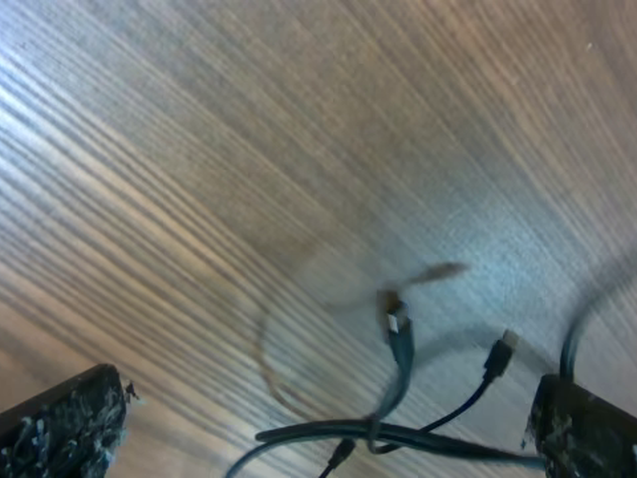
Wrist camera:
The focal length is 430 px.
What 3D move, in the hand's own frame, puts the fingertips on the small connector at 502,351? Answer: Right 104 mm, down 104 mm and forward 135 mm
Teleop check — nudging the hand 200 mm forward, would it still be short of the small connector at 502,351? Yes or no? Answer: No
